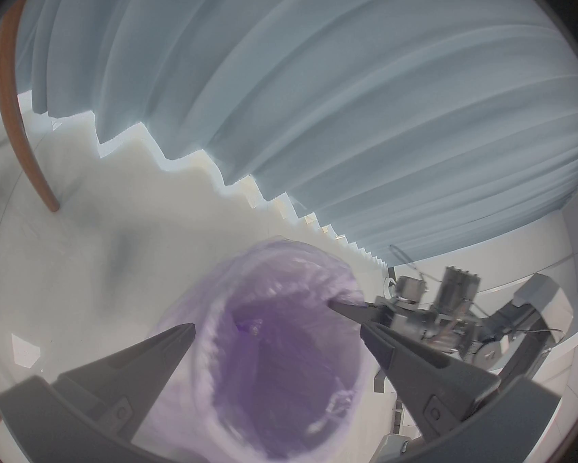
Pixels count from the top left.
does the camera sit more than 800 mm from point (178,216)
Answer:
Nope.
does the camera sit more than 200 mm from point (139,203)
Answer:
Yep.
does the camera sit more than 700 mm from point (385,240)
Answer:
Yep.
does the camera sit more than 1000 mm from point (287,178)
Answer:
Nope.
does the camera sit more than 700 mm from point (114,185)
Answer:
Nope.
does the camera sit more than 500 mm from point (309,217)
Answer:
Yep.
